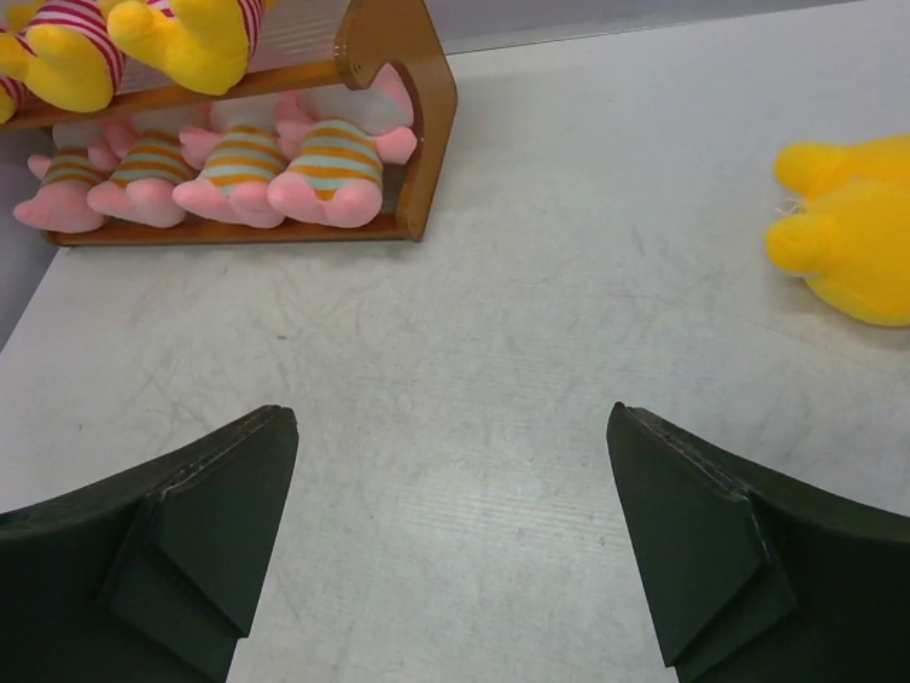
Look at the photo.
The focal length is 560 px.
Q: To place a caption next to the pink toy near x=238, y=157 inside the gap between the pink toy near x=238, y=157 and the gripper, should it sit to the right or left of the pink toy near x=238, y=157?
A: right
Q: With x counting up from the image's left edge, would assigning the pink toy near x=238, y=157's x to the yellow toy near x=848, y=242 by mistake give an x that is too small or too large?
A: too small
